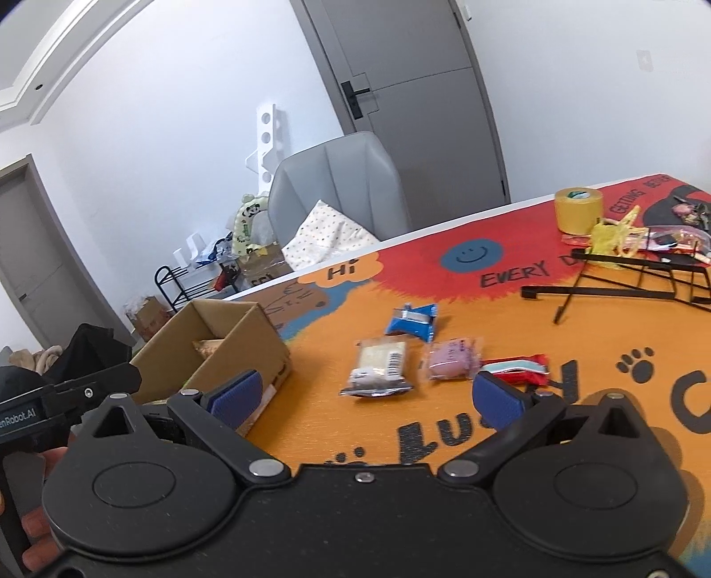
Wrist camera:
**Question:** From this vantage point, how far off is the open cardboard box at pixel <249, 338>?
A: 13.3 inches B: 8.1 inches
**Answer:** A

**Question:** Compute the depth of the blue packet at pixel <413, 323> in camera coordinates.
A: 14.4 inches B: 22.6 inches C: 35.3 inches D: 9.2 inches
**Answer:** A

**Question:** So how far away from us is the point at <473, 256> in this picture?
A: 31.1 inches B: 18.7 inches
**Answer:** B

